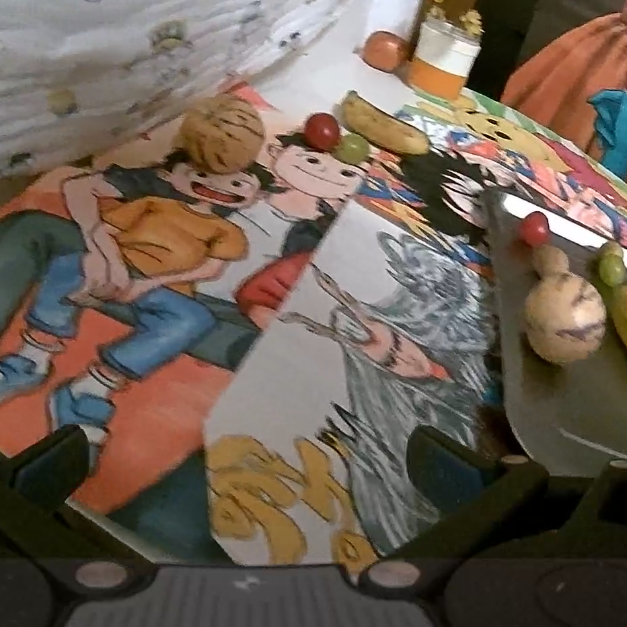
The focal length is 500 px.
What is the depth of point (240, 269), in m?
0.254
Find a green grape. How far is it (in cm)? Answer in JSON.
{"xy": [352, 147], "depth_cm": 37.0}
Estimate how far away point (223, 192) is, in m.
0.310
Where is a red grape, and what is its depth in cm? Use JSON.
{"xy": [322, 130], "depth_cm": 37.4}
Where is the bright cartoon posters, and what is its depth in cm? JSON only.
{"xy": [136, 274], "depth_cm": 23.5}
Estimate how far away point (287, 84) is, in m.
0.492
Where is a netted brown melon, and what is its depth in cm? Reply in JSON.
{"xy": [221, 134], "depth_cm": 29.2}
